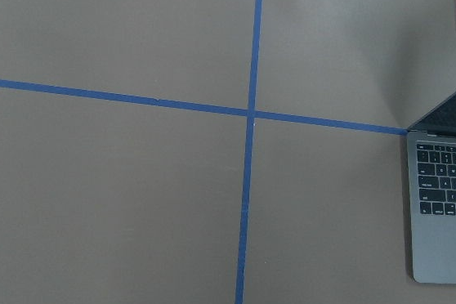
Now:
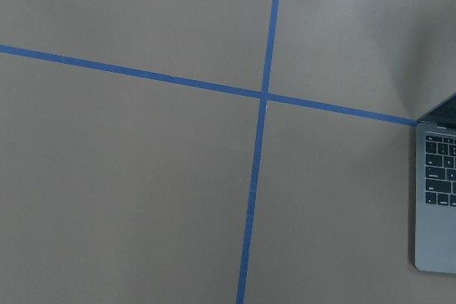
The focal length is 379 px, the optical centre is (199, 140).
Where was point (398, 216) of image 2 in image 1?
[393, 228]
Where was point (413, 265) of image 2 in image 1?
[411, 277]
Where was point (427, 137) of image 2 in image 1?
[418, 146]
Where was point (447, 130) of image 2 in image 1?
[438, 137]
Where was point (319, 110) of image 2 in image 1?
[308, 125]
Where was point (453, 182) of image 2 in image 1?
[447, 190]
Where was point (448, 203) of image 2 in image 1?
[443, 211]
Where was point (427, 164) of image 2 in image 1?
[420, 173]
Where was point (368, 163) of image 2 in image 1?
[360, 176]
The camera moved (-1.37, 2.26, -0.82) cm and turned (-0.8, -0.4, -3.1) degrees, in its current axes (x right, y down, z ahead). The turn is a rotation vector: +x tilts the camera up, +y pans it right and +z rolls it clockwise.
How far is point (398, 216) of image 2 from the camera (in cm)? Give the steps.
Match in image 1: (393, 228)
Lens distortion: small
Corrected for the turn = (393, 228) rotated by (0.8, 0.4, 3.1) degrees = (391, 233)
Parallax in y = 233 - 216 = 17 px
Pixels from centre = 233 - 140 = 93 px
Depth = (focal length * move down - pixels from centre * move ahead) / parallax = (379 * 2.26 - 93 * (-0.82)) / 17 = (856.54 - (-76.26)) / 17 = 932.8 / 17 = 54.9 cm
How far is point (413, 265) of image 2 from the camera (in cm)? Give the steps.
Match in image 1: (411, 277)
Lens distortion: small
Corrected for the turn = (411, 277) rotated by (0.8, 0.4, 3.1) degrees = (406, 283)
Parallax in y = 283 - 265 = 18 px
Pixels from centre = 283 - 140 = 143 px
Depth = (focal length * move down - pixels from centre * move ahead) / parallax = (379 * 2.26 - 143 * (-0.82)) / 18 = (856.54 - (-117.26)) / 18 = 973.8 / 18 = 54.1 cm
